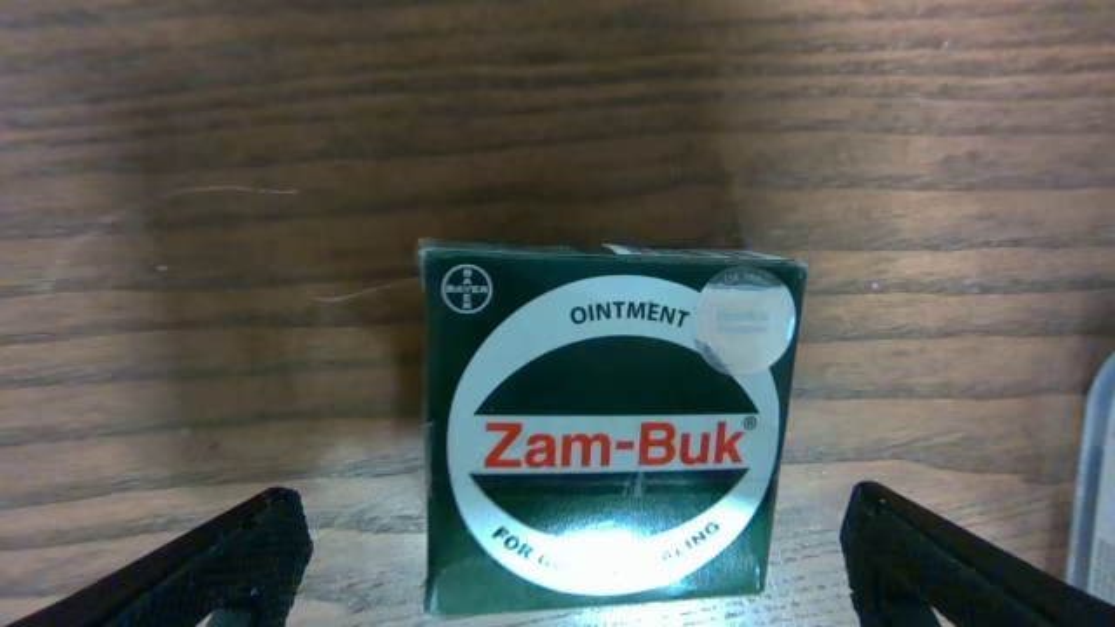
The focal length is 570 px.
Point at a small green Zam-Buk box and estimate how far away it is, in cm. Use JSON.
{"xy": [610, 359], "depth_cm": 8.9}
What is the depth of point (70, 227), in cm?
10.4
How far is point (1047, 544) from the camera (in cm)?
13.8
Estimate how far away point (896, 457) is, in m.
0.130
